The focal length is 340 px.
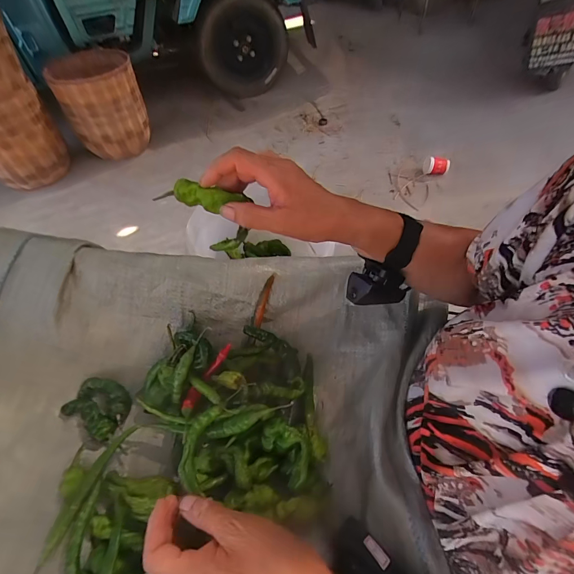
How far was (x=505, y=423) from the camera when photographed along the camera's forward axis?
0.24 metres

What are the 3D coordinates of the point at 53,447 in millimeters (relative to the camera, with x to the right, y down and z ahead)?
(-259, 178, 374)

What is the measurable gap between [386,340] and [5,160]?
5.309 ft

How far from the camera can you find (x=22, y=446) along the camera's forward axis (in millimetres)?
369

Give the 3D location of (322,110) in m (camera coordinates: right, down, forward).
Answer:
(0.212, -1.060, 2.027)

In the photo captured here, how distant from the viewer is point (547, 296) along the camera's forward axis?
0.763ft

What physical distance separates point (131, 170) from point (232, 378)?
1.59 metres

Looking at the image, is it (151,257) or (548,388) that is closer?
(548,388)

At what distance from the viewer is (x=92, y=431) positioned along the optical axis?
371mm

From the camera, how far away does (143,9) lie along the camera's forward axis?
1535 millimetres

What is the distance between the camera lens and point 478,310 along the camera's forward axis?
0.31 metres

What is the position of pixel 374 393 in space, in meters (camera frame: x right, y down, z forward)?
(0.100, 0.122, 0.387)

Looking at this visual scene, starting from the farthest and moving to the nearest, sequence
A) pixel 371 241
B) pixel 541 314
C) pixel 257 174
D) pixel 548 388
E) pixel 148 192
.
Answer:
1. pixel 148 192
2. pixel 371 241
3. pixel 257 174
4. pixel 541 314
5. pixel 548 388

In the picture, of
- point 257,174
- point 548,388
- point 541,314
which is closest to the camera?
point 548,388

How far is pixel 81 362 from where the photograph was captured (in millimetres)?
414

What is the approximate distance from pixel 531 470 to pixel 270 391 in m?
0.24

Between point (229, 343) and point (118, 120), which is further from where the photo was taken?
point (118, 120)

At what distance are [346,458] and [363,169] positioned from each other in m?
1.43

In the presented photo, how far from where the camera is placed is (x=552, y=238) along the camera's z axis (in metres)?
0.24

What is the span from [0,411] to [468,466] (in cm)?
47.4

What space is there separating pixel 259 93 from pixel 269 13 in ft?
1.60

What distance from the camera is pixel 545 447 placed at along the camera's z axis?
0.658ft

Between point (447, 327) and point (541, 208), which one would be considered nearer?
point (541, 208)
